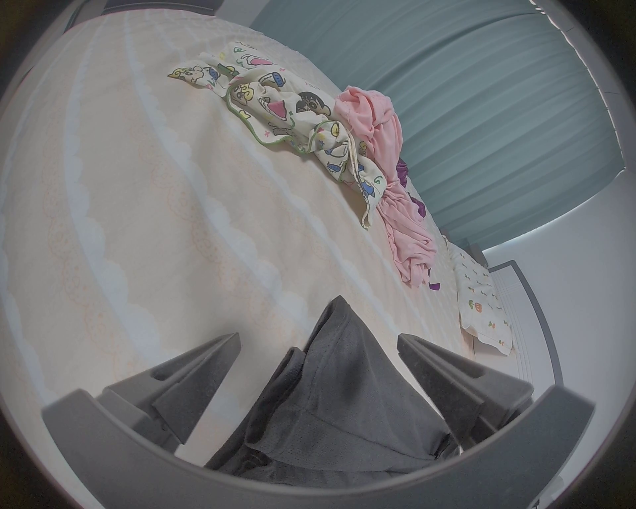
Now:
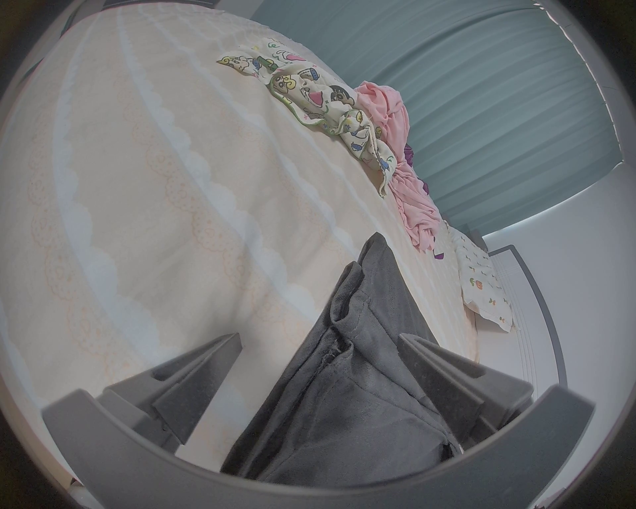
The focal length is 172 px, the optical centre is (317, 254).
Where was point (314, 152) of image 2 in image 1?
[267, 182]
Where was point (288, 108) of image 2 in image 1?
[244, 125]
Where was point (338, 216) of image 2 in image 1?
[286, 277]
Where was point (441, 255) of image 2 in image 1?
[437, 285]
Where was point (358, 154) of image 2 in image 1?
[336, 176]
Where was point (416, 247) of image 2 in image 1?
[407, 283]
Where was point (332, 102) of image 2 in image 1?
[298, 113]
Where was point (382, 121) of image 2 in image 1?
[366, 135]
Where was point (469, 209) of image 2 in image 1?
[469, 223]
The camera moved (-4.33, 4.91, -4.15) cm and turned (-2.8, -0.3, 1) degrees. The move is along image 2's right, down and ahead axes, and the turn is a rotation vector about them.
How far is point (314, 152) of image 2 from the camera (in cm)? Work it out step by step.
Same point in image 1: (267, 182)
Lens distortion: too large to triangulate
Depth ≈ 18.8 cm
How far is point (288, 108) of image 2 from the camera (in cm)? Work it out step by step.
Same point in image 1: (244, 125)
Lens distortion: too large to triangulate
Depth ≈ 19.2 cm
